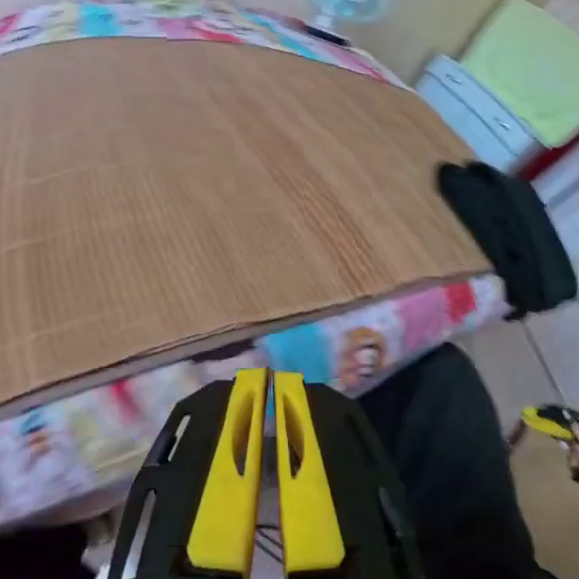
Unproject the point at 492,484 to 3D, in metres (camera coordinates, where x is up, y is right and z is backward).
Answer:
(-0.214, 0.255, -0.261)

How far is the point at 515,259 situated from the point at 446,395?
15.54 inches

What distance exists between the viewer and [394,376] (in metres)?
0.33

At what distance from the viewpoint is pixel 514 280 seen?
535mm

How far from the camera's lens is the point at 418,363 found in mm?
347

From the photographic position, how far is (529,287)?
51.6cm

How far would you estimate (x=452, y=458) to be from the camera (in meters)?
0.28

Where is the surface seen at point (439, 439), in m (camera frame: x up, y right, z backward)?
(-0.164, 0.180, -0.295)

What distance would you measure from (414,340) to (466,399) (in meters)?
0.11

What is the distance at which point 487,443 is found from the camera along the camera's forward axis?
29.3 cm

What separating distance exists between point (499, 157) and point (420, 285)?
188.9cm

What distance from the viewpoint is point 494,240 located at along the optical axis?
0.55 metres

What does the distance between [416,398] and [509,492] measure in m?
0.18

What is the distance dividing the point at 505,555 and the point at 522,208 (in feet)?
2.10

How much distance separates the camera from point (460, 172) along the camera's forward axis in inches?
23.10

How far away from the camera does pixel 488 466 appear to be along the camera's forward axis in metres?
0.28

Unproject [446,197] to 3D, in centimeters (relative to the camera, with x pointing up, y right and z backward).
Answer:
(21.2, 32.9, -59.5)
